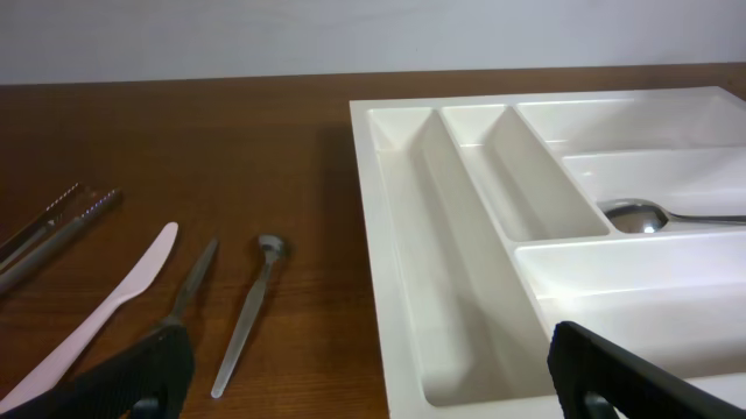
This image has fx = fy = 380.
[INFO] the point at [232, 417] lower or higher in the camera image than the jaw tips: lower
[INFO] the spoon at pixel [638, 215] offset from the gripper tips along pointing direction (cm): 22.1
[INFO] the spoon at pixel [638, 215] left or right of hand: right
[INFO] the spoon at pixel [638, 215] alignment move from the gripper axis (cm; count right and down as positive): 22.9, 7.6
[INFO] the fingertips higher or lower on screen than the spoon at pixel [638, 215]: lower
